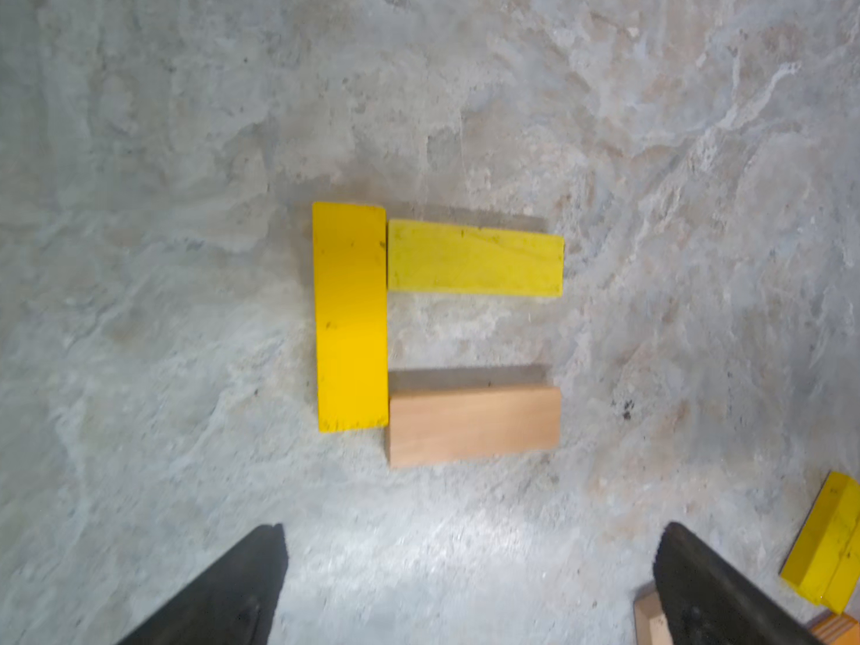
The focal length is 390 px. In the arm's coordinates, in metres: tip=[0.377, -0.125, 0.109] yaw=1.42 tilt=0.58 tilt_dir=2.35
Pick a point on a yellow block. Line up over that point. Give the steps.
Yellow block: pixel (445, 258)
Spot straight below the gripper: (403, 436)
Error right in the image ≈ 0.019 m
Error up in the image ≈ 0.073 m
Image right, in the arm's axes = (cos(yaw), sin(yaw)) = (cos(1.42), sin(1.42)) = (0.150, 0.989)
Image up, in the arm's axes = (-sin(yaw), cos(yaw)) = (-0.989, 0.150)
Move = error right · image right + error up · image up = 0.019 · (0.150, 0.989) + 0.073 · (-0.989, 0.150) = (-0.069, 0.030) m
Target = tip + move = (0.377, -0.125) + (-0.069, 0.030) = (0.308, -0.095) m
Distance to move = √((-0.069)² + 0.030²) = 0.075 m
Lined up before moving (within 0.02 m)? 0.075 ≥ 0.02, so no
